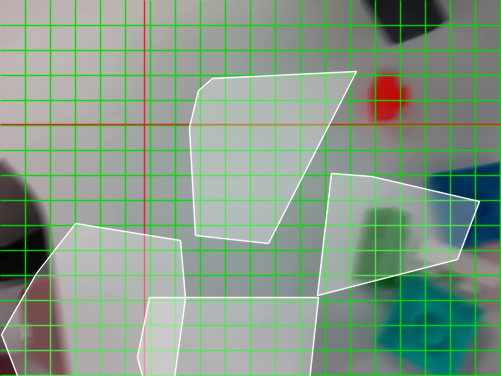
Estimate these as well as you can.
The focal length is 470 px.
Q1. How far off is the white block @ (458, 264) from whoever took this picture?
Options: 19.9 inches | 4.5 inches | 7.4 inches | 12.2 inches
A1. 7.4 inches

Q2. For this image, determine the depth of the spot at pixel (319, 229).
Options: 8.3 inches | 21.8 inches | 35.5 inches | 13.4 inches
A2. 8.3 inches

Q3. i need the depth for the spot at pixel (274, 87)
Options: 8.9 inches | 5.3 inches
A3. 8.9 inches

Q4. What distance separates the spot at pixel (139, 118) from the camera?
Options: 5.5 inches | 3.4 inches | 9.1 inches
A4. 9.1 inches

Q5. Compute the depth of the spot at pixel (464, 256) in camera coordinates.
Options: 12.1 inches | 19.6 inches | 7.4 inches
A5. 7.4 inches

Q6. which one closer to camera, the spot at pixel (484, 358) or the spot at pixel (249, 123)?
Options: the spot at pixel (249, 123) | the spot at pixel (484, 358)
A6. the spot at pixel (484, 358)

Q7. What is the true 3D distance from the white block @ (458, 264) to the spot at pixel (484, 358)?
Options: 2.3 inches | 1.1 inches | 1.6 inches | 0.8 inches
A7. 1.6 inches

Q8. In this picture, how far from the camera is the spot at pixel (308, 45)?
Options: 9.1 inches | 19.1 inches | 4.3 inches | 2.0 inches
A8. 9.1 inches

